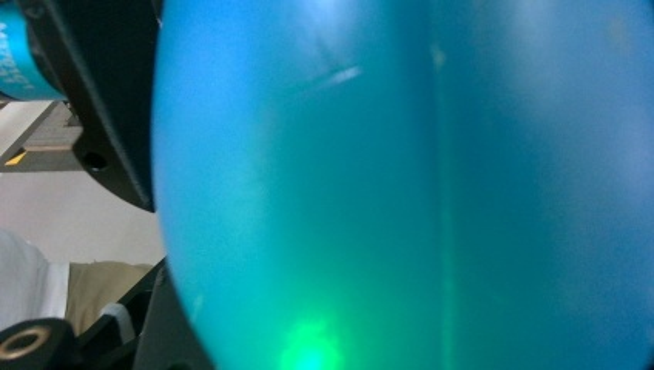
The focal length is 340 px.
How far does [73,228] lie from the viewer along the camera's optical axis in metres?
1.010

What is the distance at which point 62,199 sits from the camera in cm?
109.4

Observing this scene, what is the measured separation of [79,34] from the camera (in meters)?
0.039

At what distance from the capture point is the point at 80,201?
3.571 ft

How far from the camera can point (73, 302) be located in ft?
1.149

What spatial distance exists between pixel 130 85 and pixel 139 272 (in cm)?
43.5

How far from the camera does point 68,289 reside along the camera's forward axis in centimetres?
36.3

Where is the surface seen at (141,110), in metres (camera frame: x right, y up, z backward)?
(-0.028, 0.012, -0.051)

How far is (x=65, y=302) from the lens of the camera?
35.0 cm

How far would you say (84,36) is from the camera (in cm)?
4.0

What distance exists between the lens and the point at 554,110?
0.123 ft

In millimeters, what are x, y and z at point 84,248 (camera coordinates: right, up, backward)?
(-695, -182, -956)

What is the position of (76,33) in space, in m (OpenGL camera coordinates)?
(-0.029, 0.018, -0.039)

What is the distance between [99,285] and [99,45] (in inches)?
16.31
